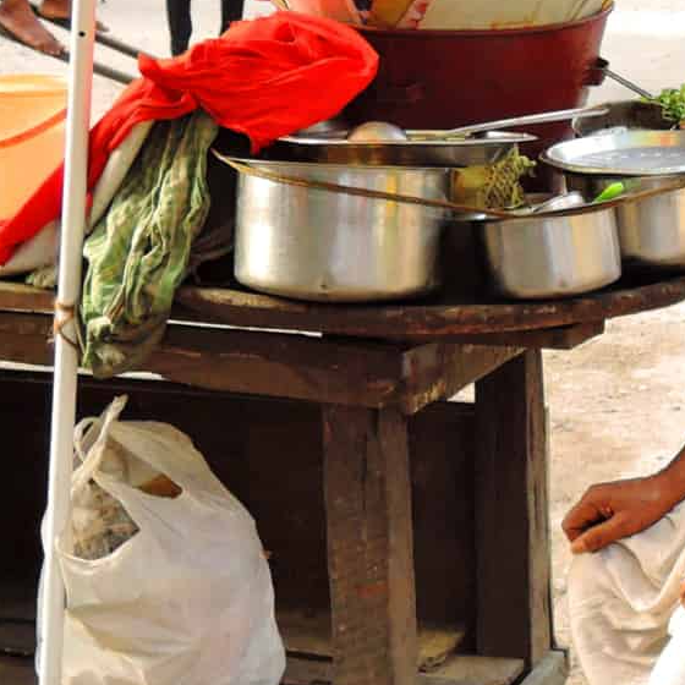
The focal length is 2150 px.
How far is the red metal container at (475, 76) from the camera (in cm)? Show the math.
Opposite edges: (350, 106), (597, 83)
True size ≈ 34.8 cm
Apparent size = √((597 − 350)² + (106 − 83)²) = 248 px
Depth = focal length × true size ÷ apparent size = 2150 × 34.8 ÷ 248 = 301.7 cm
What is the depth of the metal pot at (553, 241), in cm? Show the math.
Opposite edges: (484, 247), (620, 247)
True size ≈ 16.5 cm
Apparent size = 620 − 484 = 136 px
Depth = focal length × true size ÷ apparent size = 2150 × 16.5 ÷ 136 = 260.8 cm
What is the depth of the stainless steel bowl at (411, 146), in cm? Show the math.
Opposite edges: (273, 144), (509, 151)
True size ≈ 29.3 cm
Apparent size = √((509 − 273)² + (151 − 144)²) = 236 px
Depth = focal length × true size ÷ apparent size = 2150 × 29.3 ÷ 236 = 266.9 cm
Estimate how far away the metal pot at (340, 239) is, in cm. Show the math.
Opposite edges: (234, 227), (440, 239)
True size ≈ 24.6 cm
Apparent size = √((440 − 234)² + (239 − 227)²) = 206 px
Depth = focal length × true size ÷ apparent size = 2150 × 24.6 ÷ 206 = 256.7 cm
